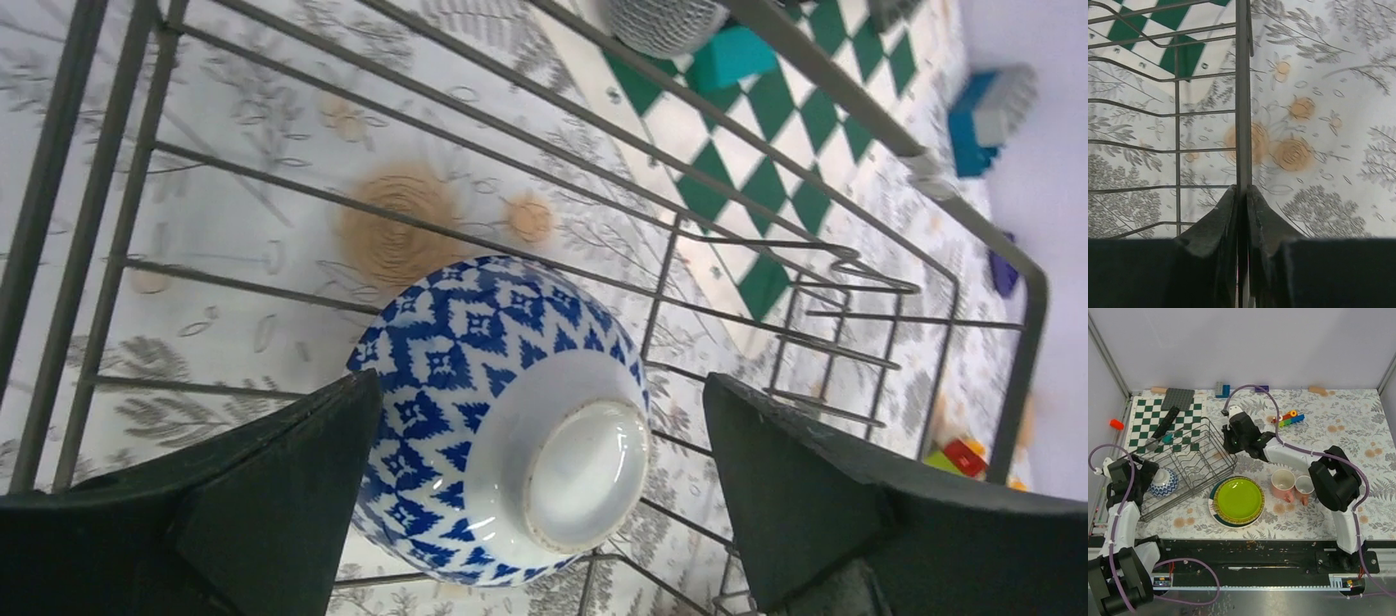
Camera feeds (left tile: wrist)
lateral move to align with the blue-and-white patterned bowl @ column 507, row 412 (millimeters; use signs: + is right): -8
